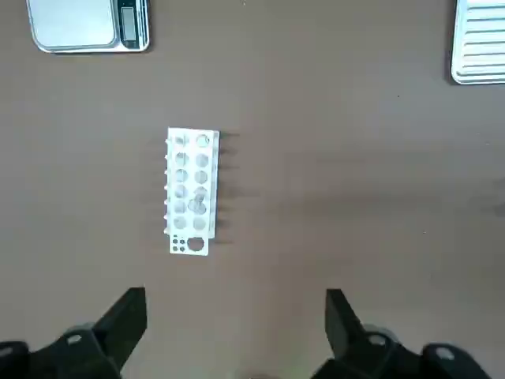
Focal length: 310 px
[request] Lateral shift needed to align the end effector with the test tube rack @ (190, 189)?
[reply] 109 millimetres to the left
[request] What's the depth to the test tube rack @ (190, 189)?
[reply] 536 millimetres
[request] Compute the up-down displacement of the test tube rack @ (190, 189) from the gripper's pointing axis in the gripper's frame.
[reply] 9 millimetres up
